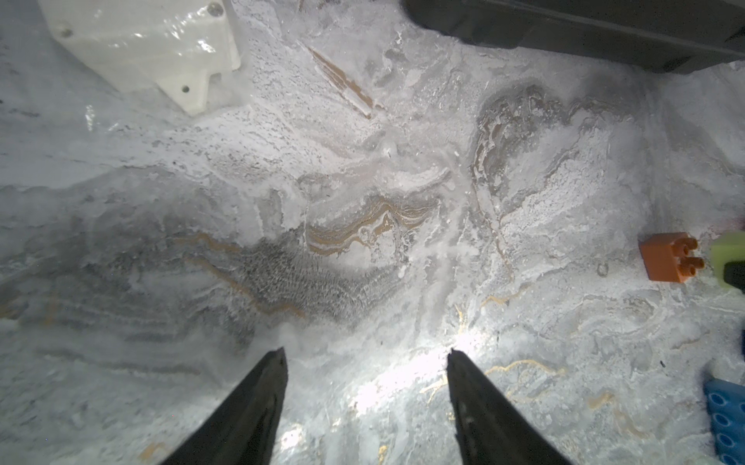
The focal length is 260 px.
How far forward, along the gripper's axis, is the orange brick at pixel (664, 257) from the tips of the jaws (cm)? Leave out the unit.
11.6
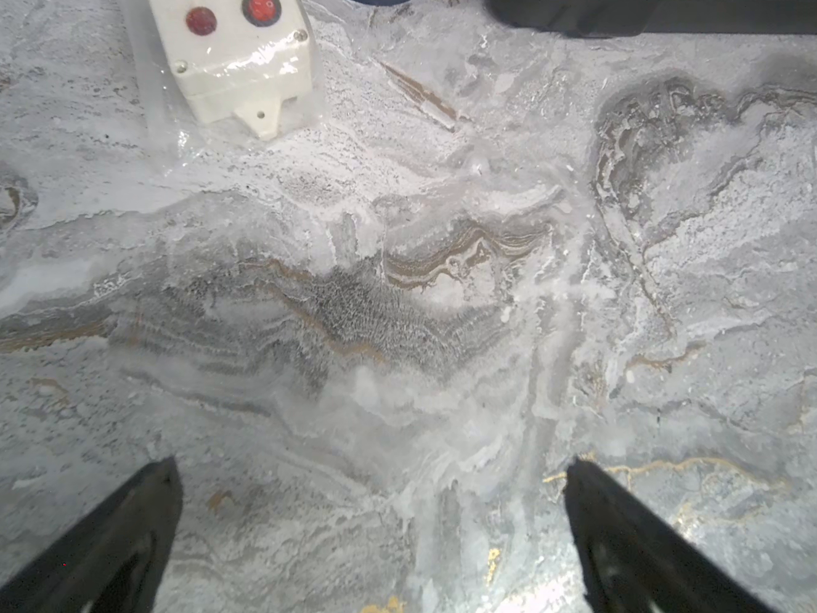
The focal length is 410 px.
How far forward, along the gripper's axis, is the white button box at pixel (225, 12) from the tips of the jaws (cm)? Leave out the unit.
12.9
